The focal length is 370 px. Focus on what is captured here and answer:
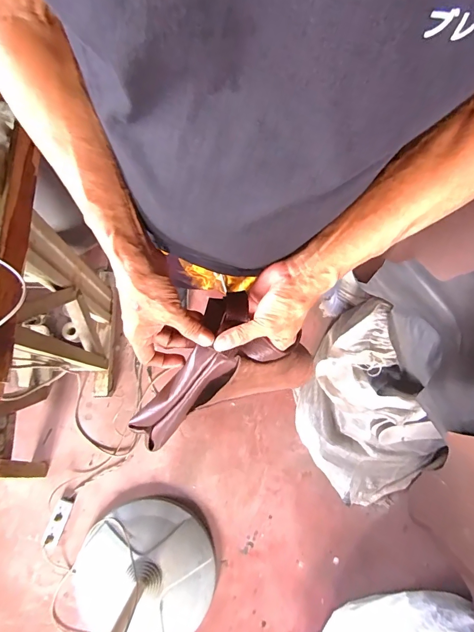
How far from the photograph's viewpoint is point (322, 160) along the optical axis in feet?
0.809

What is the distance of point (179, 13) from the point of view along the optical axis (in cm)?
18.7

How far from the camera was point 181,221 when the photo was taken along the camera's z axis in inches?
12.67

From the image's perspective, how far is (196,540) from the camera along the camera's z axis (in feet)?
3.813

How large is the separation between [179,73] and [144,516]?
1.235m

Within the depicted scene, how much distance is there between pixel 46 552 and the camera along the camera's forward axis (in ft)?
3.849

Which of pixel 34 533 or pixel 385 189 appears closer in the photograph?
pixel 385 189

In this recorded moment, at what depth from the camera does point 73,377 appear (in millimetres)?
1289

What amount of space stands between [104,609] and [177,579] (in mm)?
243

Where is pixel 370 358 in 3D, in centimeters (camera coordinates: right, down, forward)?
(35.1, 11.1, 98.0)

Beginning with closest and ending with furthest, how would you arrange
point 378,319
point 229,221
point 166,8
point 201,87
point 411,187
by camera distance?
1. point 166,8
2. point 201,87
3. point 229,221
4. point 411,187
5. point 378,319

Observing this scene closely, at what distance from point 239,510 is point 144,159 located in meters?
1.201

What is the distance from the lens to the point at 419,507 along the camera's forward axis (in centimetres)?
111.6

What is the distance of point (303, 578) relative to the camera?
118.5 centimetres

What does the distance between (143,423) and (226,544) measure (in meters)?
0.942

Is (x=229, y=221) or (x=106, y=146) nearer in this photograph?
(x=229, y=221)

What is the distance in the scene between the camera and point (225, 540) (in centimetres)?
119.7

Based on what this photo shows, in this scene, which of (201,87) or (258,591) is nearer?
(201,87)

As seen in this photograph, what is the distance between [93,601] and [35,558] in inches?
9.06

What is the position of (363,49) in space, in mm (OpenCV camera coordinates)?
(62, -131, 183)

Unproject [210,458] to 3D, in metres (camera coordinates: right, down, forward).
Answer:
(-0.090, 0.480, 1.258)

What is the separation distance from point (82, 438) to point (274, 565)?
2.466 ft

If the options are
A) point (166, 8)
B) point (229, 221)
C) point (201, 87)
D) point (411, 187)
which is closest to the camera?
point (166, 8)
